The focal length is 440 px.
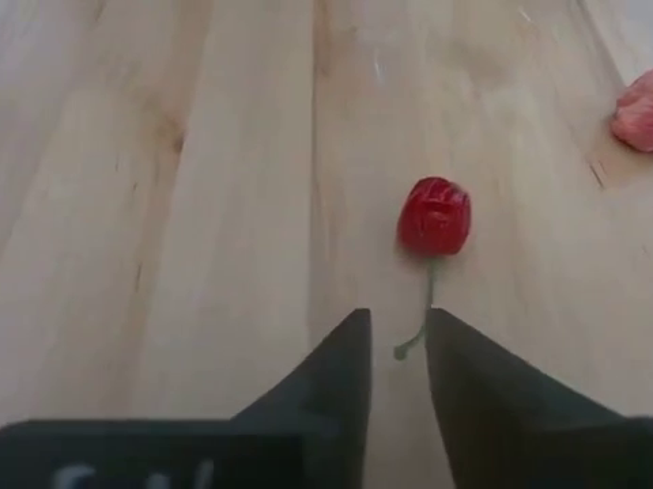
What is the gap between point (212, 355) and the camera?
0.124m

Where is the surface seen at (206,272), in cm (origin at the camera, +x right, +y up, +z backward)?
(-3.6, -0.8, -13.7)

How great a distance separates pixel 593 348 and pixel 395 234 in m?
0.069

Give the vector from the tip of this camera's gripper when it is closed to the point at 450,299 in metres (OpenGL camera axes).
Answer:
(0.019, 0.002, -0.025)

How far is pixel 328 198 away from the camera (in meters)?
0.152

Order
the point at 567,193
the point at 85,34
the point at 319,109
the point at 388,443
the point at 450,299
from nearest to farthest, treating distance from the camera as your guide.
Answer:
the point at 388,443, the point at 450,299, the point at 567,193, the point at 319,109, the point at 85,34

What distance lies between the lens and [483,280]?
13.6 centimetres

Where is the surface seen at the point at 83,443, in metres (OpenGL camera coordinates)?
(-0.019, -0.016, -0.036)

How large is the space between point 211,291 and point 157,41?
122 mm

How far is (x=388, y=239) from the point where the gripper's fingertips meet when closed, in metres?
0.041

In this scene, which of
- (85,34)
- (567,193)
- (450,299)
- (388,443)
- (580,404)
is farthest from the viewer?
(85,34)

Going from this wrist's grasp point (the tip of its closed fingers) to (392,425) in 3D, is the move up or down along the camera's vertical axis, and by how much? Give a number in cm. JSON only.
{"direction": "down", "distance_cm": 2.9}

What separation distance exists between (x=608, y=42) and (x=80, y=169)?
0.235 m

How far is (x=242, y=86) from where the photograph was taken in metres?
0.180

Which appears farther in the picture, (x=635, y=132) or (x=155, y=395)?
(x=635, y=132)

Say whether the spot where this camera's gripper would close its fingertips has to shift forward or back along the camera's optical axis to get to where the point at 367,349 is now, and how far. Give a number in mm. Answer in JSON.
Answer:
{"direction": "back", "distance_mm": 18}

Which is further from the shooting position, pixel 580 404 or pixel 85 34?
pixel 85 34

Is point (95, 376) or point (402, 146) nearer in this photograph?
point (95, 376)

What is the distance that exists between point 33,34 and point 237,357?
0.170 m

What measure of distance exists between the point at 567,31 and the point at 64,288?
23.6cm

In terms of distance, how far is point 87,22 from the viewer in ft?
0.654

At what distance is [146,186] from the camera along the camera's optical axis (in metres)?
0.154

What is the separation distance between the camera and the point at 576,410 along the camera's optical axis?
5.7 centimetres

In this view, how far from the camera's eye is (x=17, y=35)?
19.4 cm

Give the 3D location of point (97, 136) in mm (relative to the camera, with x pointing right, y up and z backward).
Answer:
(-82, 39, -165)

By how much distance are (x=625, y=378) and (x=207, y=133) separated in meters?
0.159

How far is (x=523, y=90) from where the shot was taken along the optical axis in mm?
182
